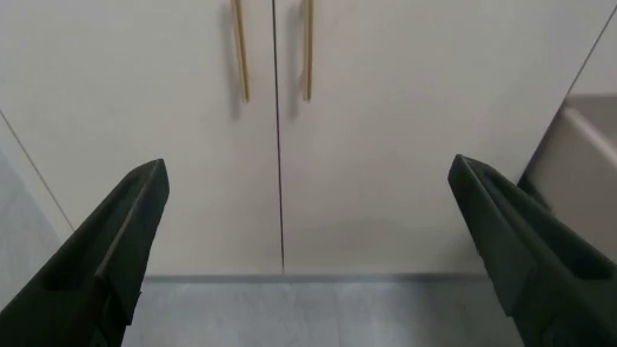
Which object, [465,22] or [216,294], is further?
[216,294]

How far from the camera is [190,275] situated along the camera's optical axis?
2.927ft

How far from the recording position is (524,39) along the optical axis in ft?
1.641

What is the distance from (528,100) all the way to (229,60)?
1.383 ft

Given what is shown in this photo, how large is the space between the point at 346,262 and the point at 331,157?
0.984 feet

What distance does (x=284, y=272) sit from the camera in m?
0.825

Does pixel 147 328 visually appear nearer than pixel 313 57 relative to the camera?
No

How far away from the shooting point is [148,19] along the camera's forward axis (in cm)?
44.3

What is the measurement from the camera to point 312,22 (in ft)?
1.438

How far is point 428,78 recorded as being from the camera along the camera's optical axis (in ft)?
1.732

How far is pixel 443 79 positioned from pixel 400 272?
47.0 centimetres

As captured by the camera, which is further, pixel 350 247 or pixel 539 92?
pixel 350 247

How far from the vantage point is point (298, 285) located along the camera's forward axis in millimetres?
921

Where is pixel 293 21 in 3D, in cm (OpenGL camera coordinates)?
(-1.9, 18.1, -46.3)

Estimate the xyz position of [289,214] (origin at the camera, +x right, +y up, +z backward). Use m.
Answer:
(-0.037, -0.076, -0.697)

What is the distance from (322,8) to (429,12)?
0.418ft

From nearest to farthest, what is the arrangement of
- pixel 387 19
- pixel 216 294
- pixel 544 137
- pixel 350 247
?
pixel 387 19, pixel 544 137, pixel 350 247, pixel 216 294

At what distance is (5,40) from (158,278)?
0.615 meters

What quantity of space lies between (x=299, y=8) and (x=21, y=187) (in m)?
0.524

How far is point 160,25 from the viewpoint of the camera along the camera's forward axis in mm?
449

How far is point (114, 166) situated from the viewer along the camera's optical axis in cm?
58.5

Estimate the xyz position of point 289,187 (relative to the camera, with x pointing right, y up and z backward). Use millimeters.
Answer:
(-34, -25, -650)

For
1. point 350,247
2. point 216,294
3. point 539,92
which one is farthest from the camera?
point 216,294
